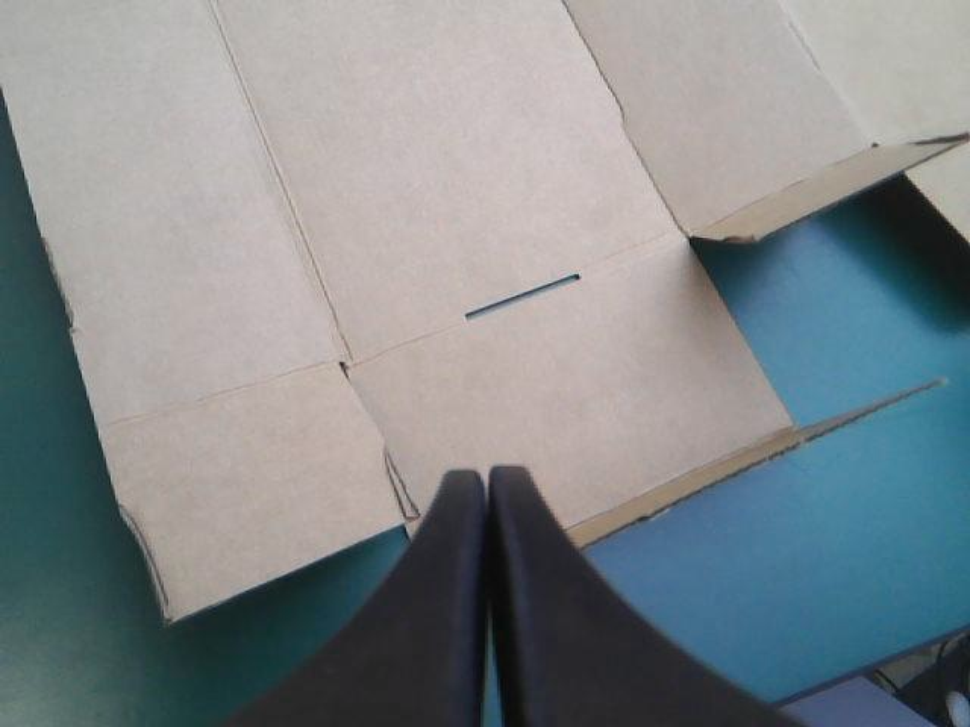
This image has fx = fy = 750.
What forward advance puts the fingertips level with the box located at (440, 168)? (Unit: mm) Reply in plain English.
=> Approximately 255 mm.
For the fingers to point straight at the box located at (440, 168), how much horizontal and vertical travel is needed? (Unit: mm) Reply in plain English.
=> That's 18 mm to the left and 16 mm up.
